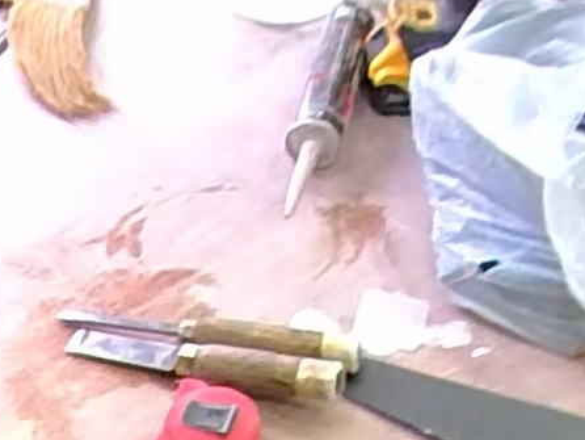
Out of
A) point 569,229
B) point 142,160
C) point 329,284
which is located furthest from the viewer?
point 142,160

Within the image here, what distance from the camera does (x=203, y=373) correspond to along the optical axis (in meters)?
0.646

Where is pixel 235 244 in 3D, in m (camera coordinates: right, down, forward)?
(-0.049, 0.021, 0.795)

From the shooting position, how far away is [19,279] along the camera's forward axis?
749 millimetres

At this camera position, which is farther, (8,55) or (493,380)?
(8,55)

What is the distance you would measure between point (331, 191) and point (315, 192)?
0.046 feet

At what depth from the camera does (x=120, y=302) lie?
729mm

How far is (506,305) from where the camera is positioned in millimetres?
705

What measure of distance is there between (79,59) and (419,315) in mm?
466

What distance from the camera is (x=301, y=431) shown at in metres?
0.634

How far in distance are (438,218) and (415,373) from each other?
14.0 cm

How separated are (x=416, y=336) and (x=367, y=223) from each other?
13.7 cm

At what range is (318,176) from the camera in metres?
0.847

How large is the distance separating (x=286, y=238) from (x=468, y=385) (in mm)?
207

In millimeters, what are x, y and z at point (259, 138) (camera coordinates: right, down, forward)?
(-34, -78, 930)

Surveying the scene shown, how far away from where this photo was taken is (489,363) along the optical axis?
27.05 inches

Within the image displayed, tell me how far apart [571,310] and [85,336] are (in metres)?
0.353

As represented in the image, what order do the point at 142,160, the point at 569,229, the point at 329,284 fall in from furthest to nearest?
the point at 142,160
the point at 329,284
the point at 569,229

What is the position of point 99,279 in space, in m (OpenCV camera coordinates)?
(-0.156, 0.047, 0.742)

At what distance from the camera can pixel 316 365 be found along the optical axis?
0.626 meters

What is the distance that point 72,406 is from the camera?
64.4cm

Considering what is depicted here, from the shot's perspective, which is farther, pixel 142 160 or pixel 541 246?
pixel 142 160

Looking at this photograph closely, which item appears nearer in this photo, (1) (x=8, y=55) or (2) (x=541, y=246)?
(2) (x=541, y=246)
